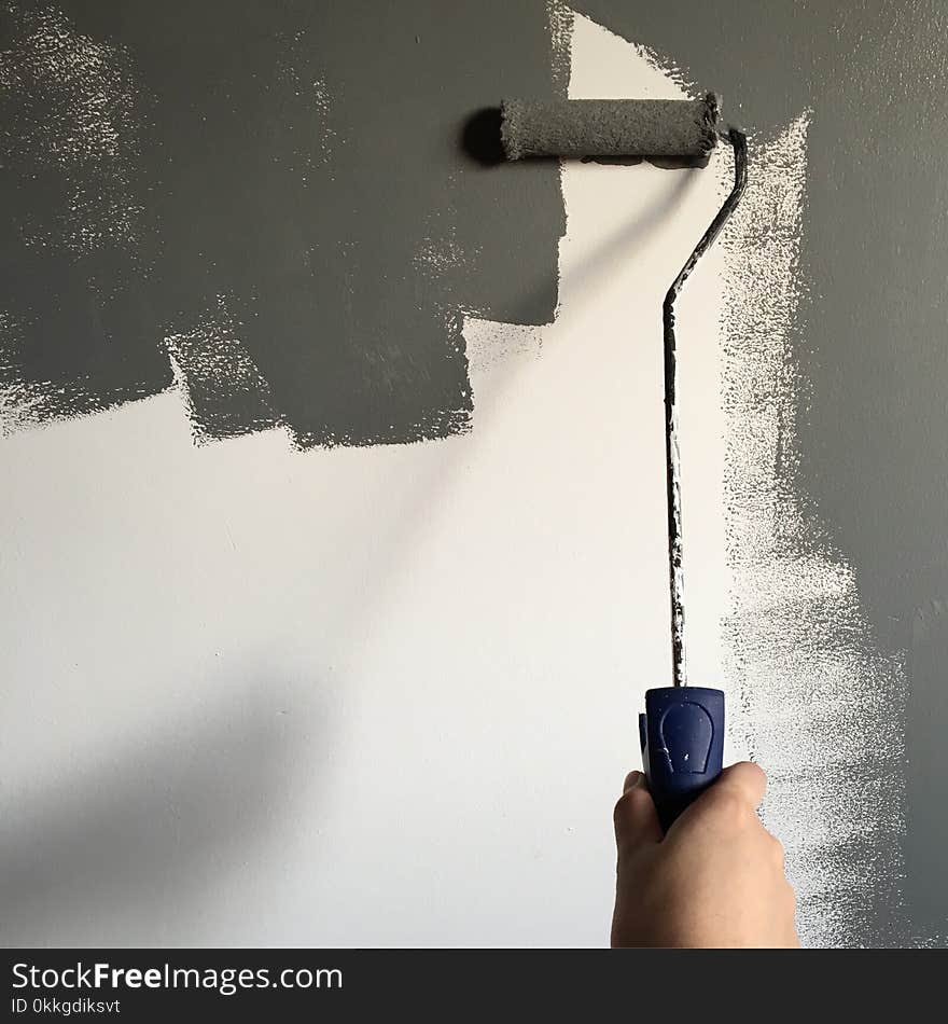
I need the depth offset of the spot at pixel [289, 623] relative to the blue plastic handle at [681, 745], please.

Taking the blue plastic handle at [681, 745] as the reference, the spot at pixel [289, 623] is farther away by 155 millimeters.

Where along the depth axis is the paint roller at [695, 141], counting from the camera?

The depth of the paint roller at [695, 141] is 664 millimeters.

how far apart the blue plastic handle at [681, 745] and the paint roller at [695, 141]

From the blue plastic handle at [681, 745] to the paint roller at [695, 141] it is 299 millimeters.

How far off is the spot at pixel [675, 418] from whoever took this picture?

In this image, the depth of the spot at pixel [675, 418] is roughly 665 millimeters.

